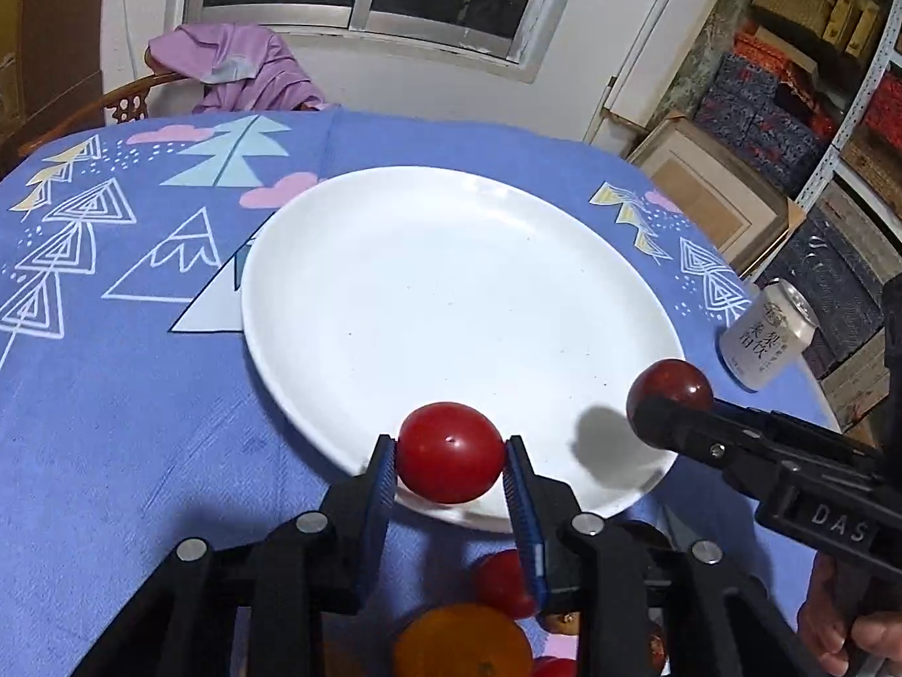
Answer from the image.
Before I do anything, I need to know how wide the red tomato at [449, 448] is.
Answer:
1.2 inches
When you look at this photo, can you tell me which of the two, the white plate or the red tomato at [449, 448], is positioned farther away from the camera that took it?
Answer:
the white plate
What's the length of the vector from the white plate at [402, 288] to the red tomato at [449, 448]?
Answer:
5.6 inches
